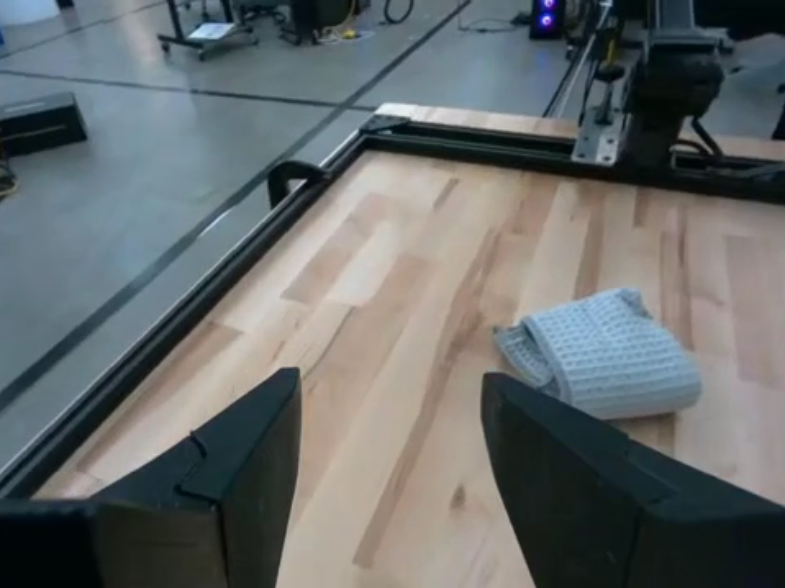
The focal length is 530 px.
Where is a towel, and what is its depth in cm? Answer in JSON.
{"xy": [602, 354], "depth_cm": 36.8}
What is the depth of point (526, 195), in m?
0.642
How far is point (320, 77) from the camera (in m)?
3.417
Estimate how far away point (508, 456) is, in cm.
9.2
